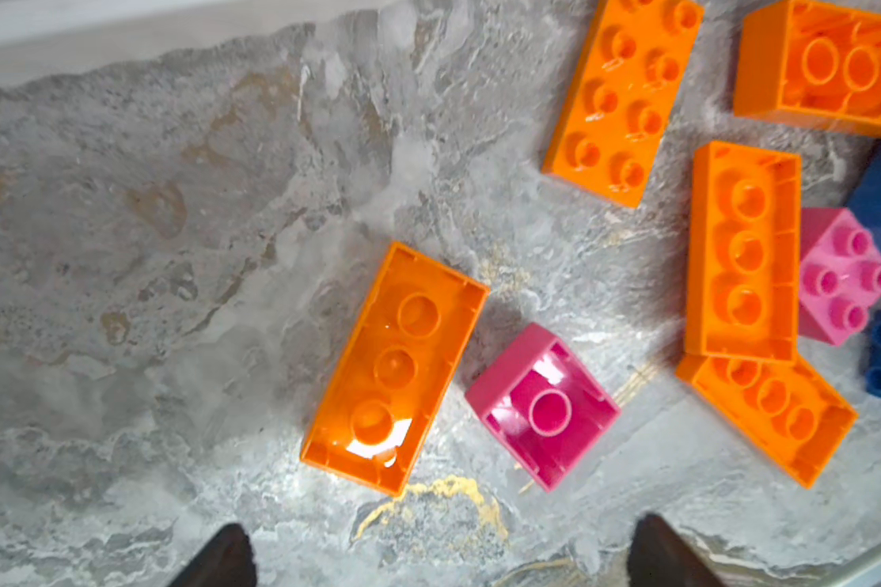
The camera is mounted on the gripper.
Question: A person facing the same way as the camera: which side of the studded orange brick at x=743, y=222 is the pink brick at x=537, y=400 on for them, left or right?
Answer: left

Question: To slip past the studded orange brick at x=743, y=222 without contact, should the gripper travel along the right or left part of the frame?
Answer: left

